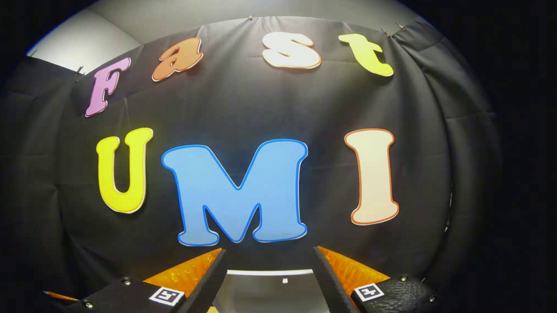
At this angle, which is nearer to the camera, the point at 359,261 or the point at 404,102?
the point at 359,261

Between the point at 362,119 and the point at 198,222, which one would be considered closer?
the point at 198,222

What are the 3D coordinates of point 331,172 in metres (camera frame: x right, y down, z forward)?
(0.129, 0.041, 0.415)

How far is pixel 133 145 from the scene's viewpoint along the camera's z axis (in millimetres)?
384

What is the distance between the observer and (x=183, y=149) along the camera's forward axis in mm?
392

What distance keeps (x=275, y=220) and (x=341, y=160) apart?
0.757 ft

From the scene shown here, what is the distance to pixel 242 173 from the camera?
1.303 feet

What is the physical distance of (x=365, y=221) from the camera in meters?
0.405

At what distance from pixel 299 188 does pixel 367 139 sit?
0.781 ft

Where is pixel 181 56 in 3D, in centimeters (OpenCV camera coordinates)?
(-31.7, -40.2, 44.7)

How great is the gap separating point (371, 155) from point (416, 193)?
0.737 ft

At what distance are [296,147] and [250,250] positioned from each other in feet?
1.001

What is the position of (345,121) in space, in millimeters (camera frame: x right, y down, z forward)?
(176, -106, 438)

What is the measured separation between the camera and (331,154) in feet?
1.384

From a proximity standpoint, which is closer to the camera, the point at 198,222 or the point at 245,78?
the point at 198,222

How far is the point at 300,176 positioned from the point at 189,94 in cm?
38.8

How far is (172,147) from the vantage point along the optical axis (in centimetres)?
39.4

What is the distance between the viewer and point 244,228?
377 mm

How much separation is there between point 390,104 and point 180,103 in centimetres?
61.7

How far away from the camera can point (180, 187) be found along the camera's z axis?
0.377 metres

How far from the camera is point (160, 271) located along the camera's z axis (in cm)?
33.8
